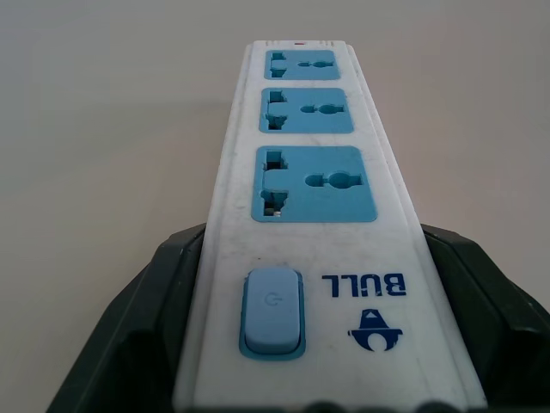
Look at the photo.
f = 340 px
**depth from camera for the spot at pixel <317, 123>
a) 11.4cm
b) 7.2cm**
a) 11.4cm

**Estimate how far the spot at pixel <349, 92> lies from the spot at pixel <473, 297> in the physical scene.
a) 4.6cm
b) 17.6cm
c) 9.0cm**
c) 9.0cm

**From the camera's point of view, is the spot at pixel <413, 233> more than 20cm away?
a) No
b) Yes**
a) No

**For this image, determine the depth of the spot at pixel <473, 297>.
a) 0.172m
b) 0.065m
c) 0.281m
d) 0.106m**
b) 0.065m

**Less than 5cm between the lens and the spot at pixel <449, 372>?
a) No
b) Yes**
a) No

